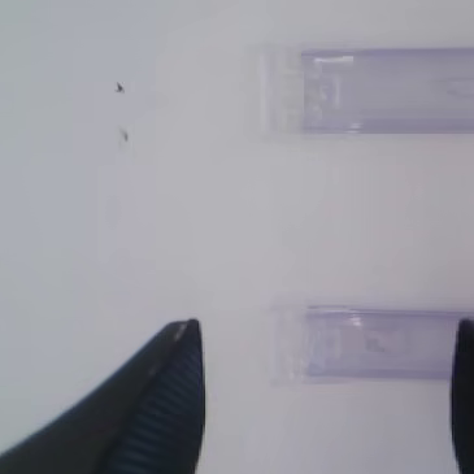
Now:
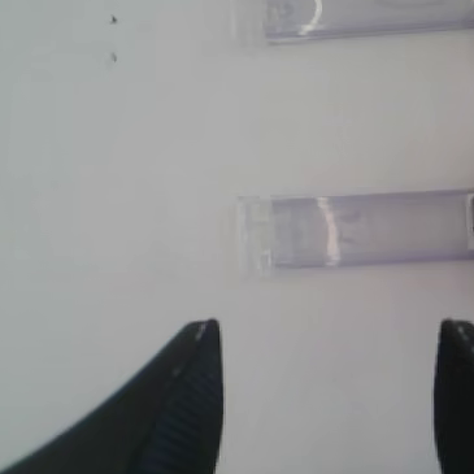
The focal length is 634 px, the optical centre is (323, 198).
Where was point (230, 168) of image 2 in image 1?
[260, 272]
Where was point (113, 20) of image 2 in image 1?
[120, 88]
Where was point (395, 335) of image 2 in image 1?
[422, 442]
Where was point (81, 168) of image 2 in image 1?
[99, 261]
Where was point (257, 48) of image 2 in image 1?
[292, 140]
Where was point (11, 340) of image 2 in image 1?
[50, 417]
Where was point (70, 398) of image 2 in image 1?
hidden
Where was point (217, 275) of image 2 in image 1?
[247, 375]
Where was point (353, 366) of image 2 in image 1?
[379, 464]
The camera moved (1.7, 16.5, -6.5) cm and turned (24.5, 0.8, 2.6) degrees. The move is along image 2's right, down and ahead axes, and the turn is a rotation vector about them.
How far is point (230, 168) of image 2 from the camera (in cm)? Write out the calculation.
Match in image 1: (260, 272)
Lens distortion: small
Corrected for the turn = (260, 272) rotated by (-24.5, -0.8, -2.6) degrees = (251, 585)
Parallax in y = 585 - 168 = 417 px
Pixels from centre = 585 - 198 = 387 px
Depth = (focal length × move down - pixels from centre × move ahead) / parallax = (634 × 16.5 - 387 × (-6.5)) / 417 = (10461 - (-2515.5)) / 417 = 12976.5 / 417 = 31.1 cm
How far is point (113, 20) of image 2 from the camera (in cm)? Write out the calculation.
Match in image 1: (120, 88)
Lens distortion: small
Corrected for the turn = (120, 88) rotated by (-24.5, -0.8, -2.6) degrees = (107, 374)
Parallax in y = 374 - 20 = 354 px
Pixels from centre = 374 - 198 = 176 px
Depth = (focal length × move down - pixels from centre × move ahead) / parallax = (634 × 16.5 - 176 × (-6.5)) / 354 = (10461 - (-1144)) / 354 = 11605 / 354 = 32.8 cm
